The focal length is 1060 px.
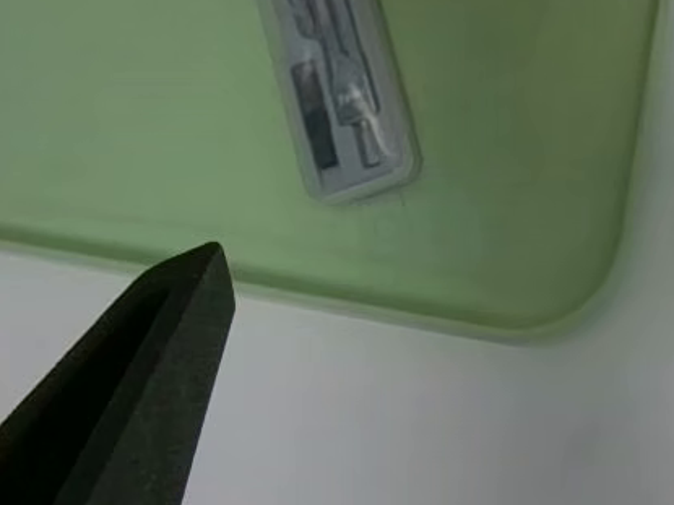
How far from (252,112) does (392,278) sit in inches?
2.92

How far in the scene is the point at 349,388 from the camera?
13.49 inches

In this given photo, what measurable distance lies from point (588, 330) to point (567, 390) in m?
0.02

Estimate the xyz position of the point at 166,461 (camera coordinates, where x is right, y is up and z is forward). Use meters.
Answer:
(-0.017, -0.021, 0.110)

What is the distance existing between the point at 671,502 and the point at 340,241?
13.3cm

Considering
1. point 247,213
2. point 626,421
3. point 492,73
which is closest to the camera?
point 626,421

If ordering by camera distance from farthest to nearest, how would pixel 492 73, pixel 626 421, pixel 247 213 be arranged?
pixel 247 213 → pixel 492 73 → pixel 626 421

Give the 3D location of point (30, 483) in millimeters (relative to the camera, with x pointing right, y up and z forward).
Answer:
(-26, -20, 95)

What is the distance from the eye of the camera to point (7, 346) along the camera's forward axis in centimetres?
40.1

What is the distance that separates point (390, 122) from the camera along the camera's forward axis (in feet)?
1.08

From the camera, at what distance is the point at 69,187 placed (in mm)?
392

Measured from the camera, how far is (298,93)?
0.34 m

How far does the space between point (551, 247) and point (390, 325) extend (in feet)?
0.19

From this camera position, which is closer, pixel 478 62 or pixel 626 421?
pixel 626 421

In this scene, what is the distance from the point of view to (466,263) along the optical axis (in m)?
0.33

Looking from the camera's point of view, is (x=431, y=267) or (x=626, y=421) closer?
(x=626, y=421)

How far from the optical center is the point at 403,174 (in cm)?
32.9

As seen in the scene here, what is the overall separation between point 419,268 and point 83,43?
14.8 cm

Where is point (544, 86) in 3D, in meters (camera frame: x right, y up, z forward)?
(0.064, 0.051, 0.321)

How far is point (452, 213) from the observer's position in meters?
0.33

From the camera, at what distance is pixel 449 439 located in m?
0.33

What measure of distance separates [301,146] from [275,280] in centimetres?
4.5
